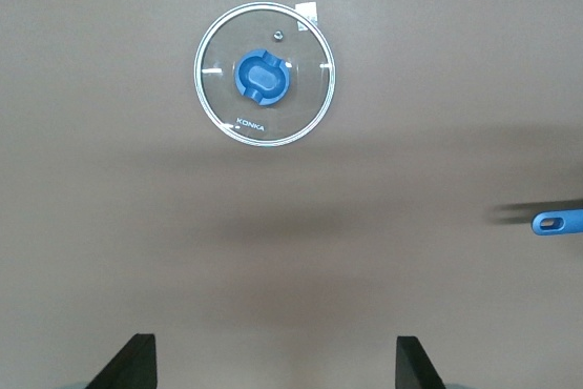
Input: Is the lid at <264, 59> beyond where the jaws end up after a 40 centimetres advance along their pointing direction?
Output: no
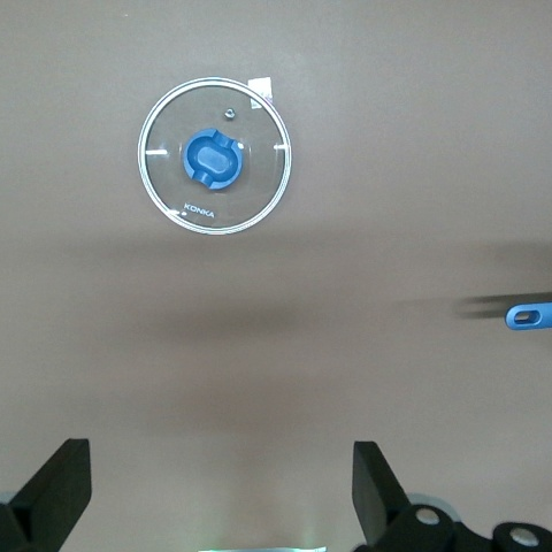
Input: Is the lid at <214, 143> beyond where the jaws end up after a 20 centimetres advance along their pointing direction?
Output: yes
